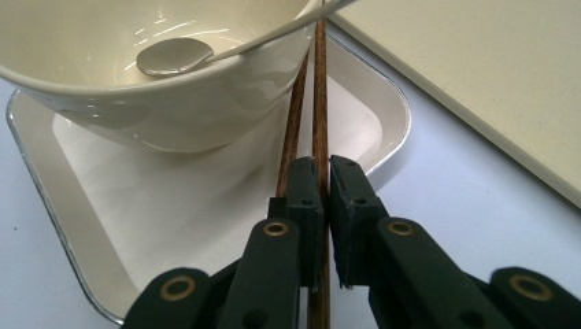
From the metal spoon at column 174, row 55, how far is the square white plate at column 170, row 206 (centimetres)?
roughly 7.6 cm
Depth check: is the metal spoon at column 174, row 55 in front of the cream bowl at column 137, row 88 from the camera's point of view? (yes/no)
no
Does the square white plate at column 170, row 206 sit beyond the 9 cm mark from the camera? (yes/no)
yes
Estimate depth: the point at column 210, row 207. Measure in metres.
roughly 0.130 m
